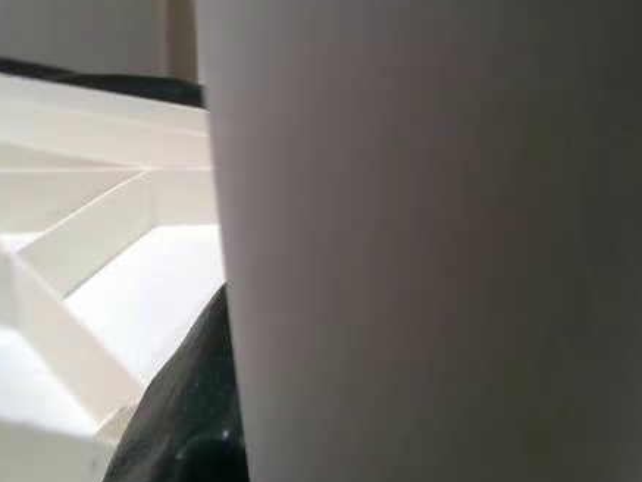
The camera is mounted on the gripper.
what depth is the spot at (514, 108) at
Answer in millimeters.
Around 44 millimeters.
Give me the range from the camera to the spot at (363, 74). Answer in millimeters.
Around 46 millimeters.
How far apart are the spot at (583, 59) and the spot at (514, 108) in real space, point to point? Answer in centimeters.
Around 0.6 centimeters.
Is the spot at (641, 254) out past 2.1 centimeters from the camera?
Yes.
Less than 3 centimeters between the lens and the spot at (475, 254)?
No.
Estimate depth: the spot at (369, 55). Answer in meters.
Around 0.046 meters.
